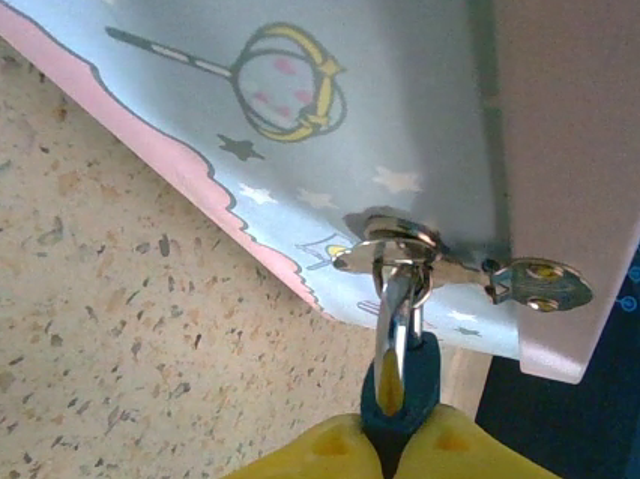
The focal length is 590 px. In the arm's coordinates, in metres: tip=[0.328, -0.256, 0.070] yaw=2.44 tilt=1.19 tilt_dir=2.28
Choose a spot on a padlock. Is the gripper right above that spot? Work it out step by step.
Padlock: pixel (398, 394)
Going straight down, the gripper lands at: (104, 345)
Error right in the image ≈ -0.001 m
Error up in the image ≈ 0.015 m (measured in the arm's xy plane; from this camera angle, the point appears below the landing spot)
Image right, in the arm's axes = (cos(yaw), sin(yaw)) = (cos(2.44), sin(2.44)) = (-0.764, 0.645)
Image up, in the arm's axes = (-sin(yaw), cos(yaw)) = (-0.645, -0.764)
Move = error right × image right + error up × image up = -0.001 × (-0.764, 0.645) + 0.015 × (-0.645, -0.764) = (-0.009, -0.012) m
New position = tip + move = (0.328, -0.256) + (-0.009, -0.012) = (0.319, -0.268) m
Length of the move = √((-0.009)² + (-0.012)²) = 0.015 m
Lined up (within 0.02 m)? 0.015 < 0.02, so yes
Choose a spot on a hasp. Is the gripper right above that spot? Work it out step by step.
Hasp: pixel (397, 241)
Going straight down, the gripper lands at: (104, 345)
Error right in the image ≈ 0.015 m
Error up in the image ≈ 0.029 m
Image right, in the arm's axes = (cos(yaw), sin(yaw)) = (cos(2.44), sin(2.44)) = (-0.764, 0.645)
Image up, in the arm's axes = (-sin(yaw), cos(yaw)) = (-0.645, -0.764)
Move = error right × image right + error up × image up = 0.015 × (-0.764, 0.645) + 0.029 × (-0.645, -0.764) = (-0.030, -0.012) m
New position = tip + move = (0.328, -0.256) + (-0.030, -0.012) = (0.298, -0.268) m
Length of the move = √((-0.030)² + (-0.012)²) = 0.032 m
Lined up (within 0.02 m)? 0.032 ≥ 0.02, so no
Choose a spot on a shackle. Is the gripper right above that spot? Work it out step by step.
Shackle: pixel (392, 311)
Going straight down, the gripper lands at: (104, 345)
Error right in the image ≈ 0.006 m
Error up in the image ≈ 0.024 m
Image right, in the arm's axes = (cos(yaw), sin(yaw)) = (cos(2.44), sin(2.44)) = (-0.764, 0.645)
Image up, in the arm's axes = (-sin(yaw), cos(yaw)) = (-0.645, -0.764)
Move = error right × image right + error up × image up = 0.006 × (-0.764, 0.645) + 0.024 × (-0.645, -0.764) = (-0.020, -0.014) m
New position = tip + move = (0.328, -0.256) + (-0.020, -0.014) = (0.308, -0.270) m
Length of the move = √((-0.020)² + (-0.014)²) = 0.024 m
Lined up (within 0.02 m)? 0.024 ≥ 0.02, so no
